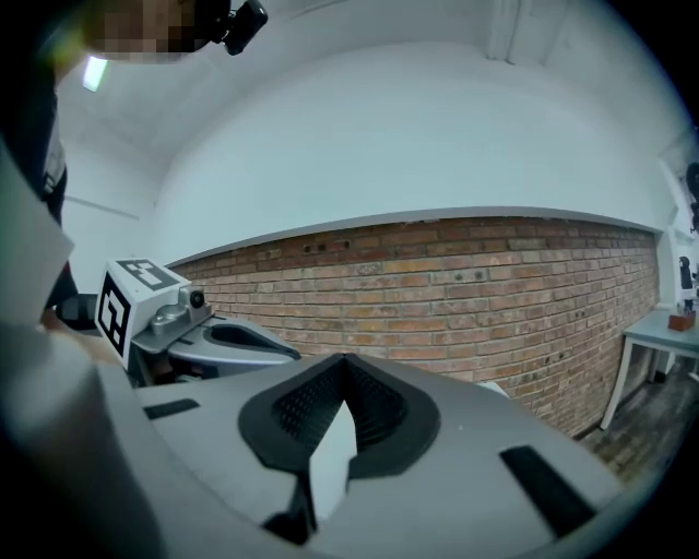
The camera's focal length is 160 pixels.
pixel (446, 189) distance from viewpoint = 47.7 centimeters
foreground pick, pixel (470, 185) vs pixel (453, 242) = Pixel (470, 185)
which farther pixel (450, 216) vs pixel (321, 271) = Pixel (321, 271)
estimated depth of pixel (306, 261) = 75.7 centimeters
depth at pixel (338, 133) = 60.5 centimeters
